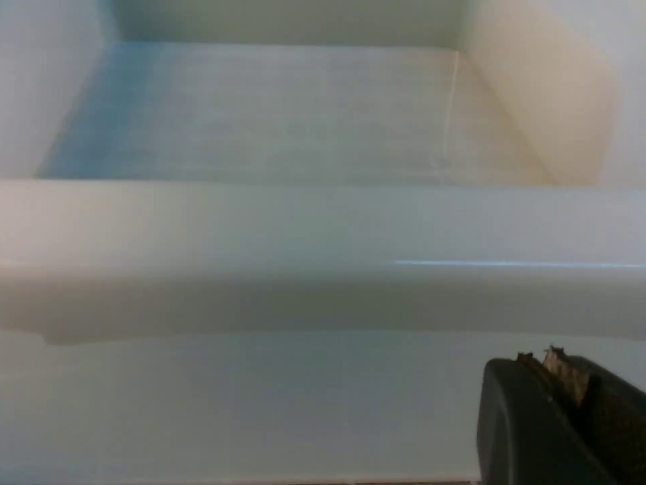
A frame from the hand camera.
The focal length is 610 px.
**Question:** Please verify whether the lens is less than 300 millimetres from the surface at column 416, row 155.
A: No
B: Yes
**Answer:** A

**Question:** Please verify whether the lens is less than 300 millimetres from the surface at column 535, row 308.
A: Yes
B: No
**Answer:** A

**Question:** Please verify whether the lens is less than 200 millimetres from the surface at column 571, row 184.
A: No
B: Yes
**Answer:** A

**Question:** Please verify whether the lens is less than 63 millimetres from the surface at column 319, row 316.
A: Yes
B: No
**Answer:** B

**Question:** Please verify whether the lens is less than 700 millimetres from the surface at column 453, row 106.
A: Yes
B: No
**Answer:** A

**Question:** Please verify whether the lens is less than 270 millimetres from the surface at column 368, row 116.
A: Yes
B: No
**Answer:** B

